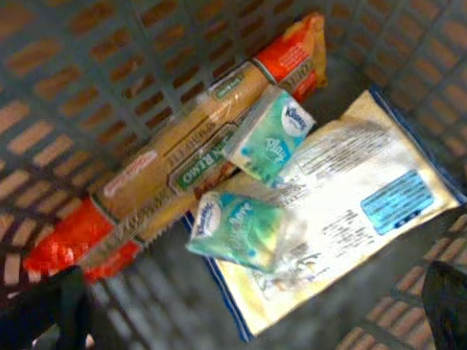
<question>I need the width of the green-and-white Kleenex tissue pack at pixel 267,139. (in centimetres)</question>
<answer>5.0</answer>
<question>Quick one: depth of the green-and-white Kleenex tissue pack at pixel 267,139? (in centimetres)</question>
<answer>28.7</answer>
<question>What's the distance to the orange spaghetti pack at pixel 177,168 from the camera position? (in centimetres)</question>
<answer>28.8</answer>
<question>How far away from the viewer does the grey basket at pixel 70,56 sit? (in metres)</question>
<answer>0.189</answer>
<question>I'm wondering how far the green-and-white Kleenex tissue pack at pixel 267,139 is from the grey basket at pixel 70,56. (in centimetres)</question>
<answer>15.5</answer>
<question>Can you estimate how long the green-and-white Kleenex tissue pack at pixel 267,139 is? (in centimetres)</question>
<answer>7.4</answer>
